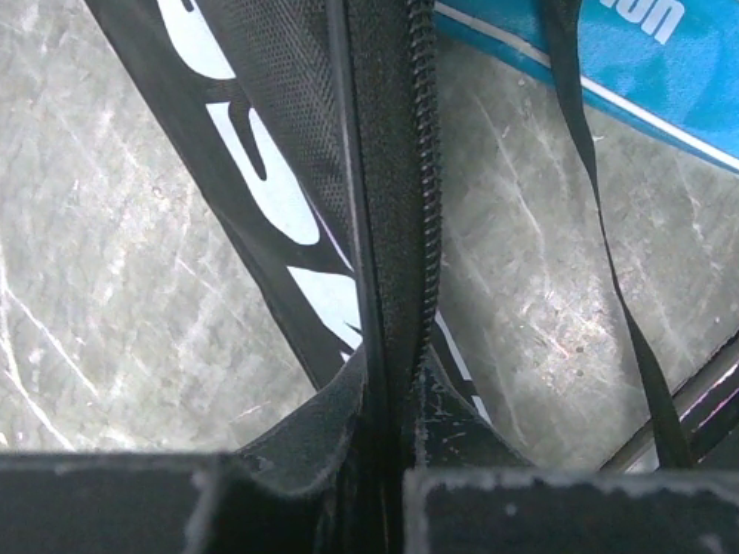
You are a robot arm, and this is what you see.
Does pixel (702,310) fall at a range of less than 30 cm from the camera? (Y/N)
Y
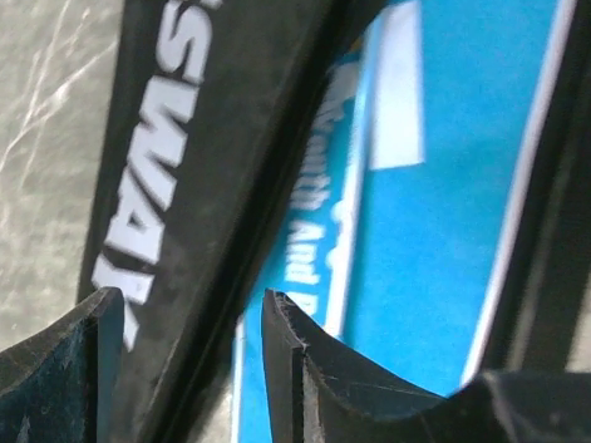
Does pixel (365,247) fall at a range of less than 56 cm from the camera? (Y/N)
Y
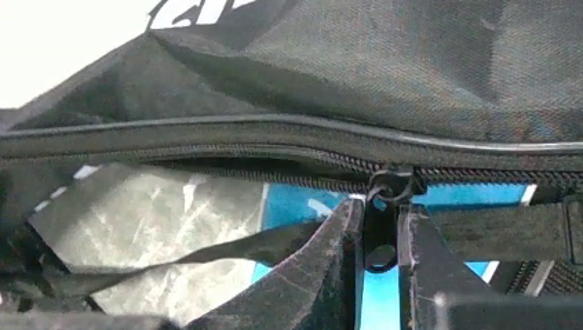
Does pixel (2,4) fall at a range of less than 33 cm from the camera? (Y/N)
N
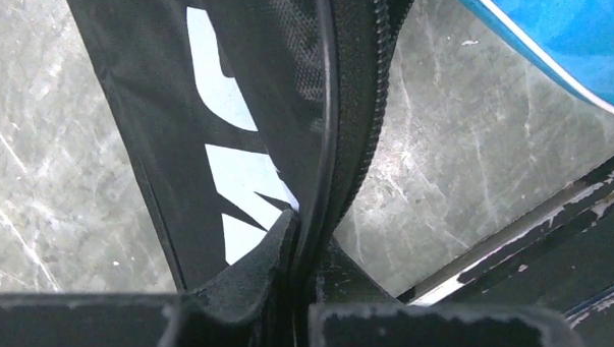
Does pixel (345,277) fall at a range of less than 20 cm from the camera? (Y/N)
Y
